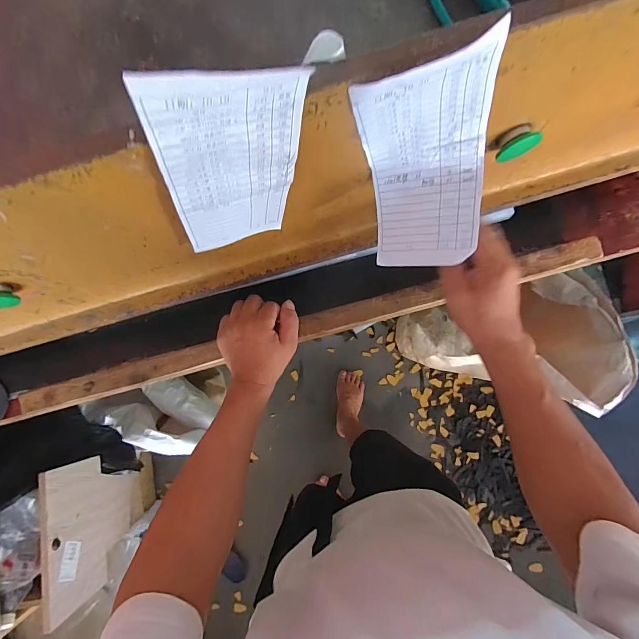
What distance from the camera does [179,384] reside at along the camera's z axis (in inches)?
38.36

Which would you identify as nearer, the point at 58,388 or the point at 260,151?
the point at 260,151

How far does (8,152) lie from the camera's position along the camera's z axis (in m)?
0.24

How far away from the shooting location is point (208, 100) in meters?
0.19

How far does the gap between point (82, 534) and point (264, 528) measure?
64.8 cm

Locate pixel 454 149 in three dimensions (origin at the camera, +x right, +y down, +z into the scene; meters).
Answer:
(0.111, -0.141, 0.303)

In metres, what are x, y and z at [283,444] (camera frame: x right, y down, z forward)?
(-0.139, 0.482, 1.373)

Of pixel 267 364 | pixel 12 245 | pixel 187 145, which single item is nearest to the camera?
pixel 187 145

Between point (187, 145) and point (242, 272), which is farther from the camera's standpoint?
point (242, 272)

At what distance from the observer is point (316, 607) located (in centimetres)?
33.0

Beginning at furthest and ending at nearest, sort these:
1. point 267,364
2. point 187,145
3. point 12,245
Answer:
point 267,364 > point 12,245 > point 187,145

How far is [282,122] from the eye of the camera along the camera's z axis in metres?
0.23

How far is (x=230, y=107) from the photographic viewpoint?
0.20 meters

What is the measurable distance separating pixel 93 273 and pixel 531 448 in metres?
0.49

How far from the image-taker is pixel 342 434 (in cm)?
134.1

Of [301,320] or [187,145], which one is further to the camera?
[301,320]

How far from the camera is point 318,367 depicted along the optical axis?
55.62 inches

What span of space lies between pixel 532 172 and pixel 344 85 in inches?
13.40

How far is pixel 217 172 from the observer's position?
256 millimetres

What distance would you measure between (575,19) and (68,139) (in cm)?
32.6

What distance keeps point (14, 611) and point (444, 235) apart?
1045mm

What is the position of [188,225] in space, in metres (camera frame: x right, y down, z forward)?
(-0.112, -0.080, 0.305)

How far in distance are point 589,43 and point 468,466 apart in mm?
1374
